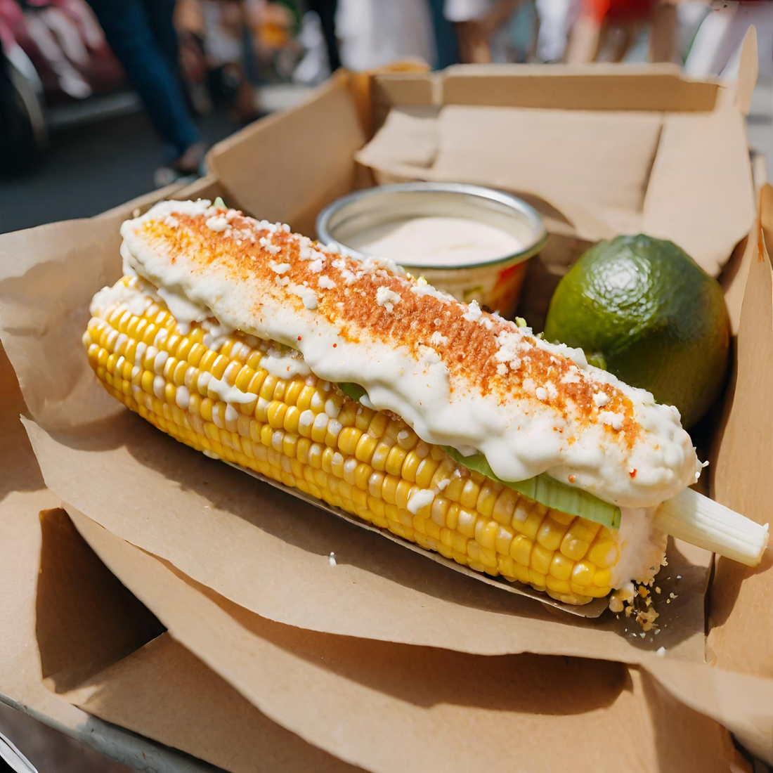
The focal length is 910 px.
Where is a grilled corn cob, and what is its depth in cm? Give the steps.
Pixel: (408, 415)
Endpoints: (116, 285), (756, 559)
Apparent span = √((756 − 116)² + (559 − 285)²) = 696 px
Real span ≈ 18.6 cm
Depth = focal length × real span / apparent span = 910 × 18.6 / 696 = 24.3 cm
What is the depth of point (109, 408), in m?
0.31
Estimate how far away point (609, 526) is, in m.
0.22
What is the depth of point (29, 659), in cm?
23.4
